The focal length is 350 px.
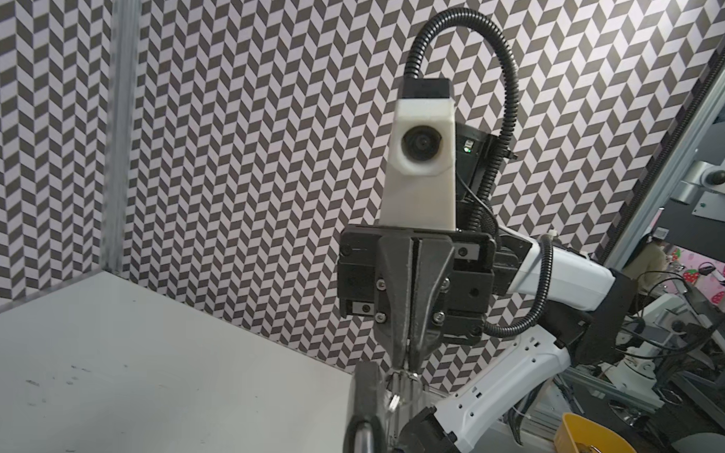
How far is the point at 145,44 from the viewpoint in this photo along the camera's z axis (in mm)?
737

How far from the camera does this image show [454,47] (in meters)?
0.670

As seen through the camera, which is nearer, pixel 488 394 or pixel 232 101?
pixel 488 394

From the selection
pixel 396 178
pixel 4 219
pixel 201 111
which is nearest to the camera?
pixel 396 178

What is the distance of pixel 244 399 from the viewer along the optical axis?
0.574 m

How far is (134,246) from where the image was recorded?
2.718ft

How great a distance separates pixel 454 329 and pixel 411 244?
62 millimetres

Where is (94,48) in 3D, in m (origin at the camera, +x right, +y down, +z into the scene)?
(-0.487, -0.294, 0.678)

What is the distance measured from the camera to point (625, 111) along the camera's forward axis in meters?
0.653

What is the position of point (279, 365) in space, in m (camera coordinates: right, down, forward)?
(-0.169, 0.271, 0.684)

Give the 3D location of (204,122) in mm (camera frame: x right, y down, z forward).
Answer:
(-324, -193, 752)

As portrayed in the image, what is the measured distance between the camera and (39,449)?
39.3 cm

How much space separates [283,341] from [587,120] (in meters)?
0.754

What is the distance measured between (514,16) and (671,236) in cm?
50.3

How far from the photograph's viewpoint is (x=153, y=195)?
798 mm

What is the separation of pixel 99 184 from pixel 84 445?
0.524 m

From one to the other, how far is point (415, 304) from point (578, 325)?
1.141ft

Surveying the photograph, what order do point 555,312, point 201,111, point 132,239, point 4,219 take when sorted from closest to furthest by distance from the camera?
1. point 555,312
2. point 4,219
3. point 201,111
4. point 132,239

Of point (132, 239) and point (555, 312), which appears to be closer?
point (555, 312)

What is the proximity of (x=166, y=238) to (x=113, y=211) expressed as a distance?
11.9cm

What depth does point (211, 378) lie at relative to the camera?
1.939ft

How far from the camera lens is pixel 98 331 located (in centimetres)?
60.0

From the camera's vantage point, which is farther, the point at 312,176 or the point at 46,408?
the point at 312,176
